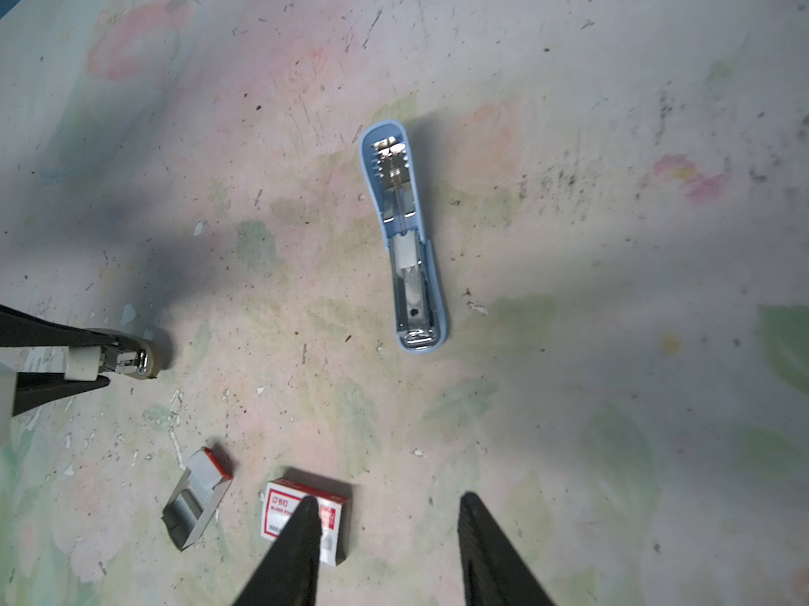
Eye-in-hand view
Question: Before grasping the blue stapler @ (384, 144), what lateral and vertical alignment move is needed? Give it in cm.
Answer: The alignment correction needed for the blue stapler @ (384, 144) in the gripper's own frame is 0.3cm right and 8.3cm up.

Question: To grab the red-and-white box @ (283, 491), do I steer left or right?
Answer: In this image, the red-and-white box @ (283, 491) sits on the gripper's left.

Question: Tell me how much farther the gripper must advance to line up with the red-and-white box @ (283, 491). Give it in cm.
Answer: The axial distance from the jaws to the red-and-white box @ (283, 491) is 7.4cm.

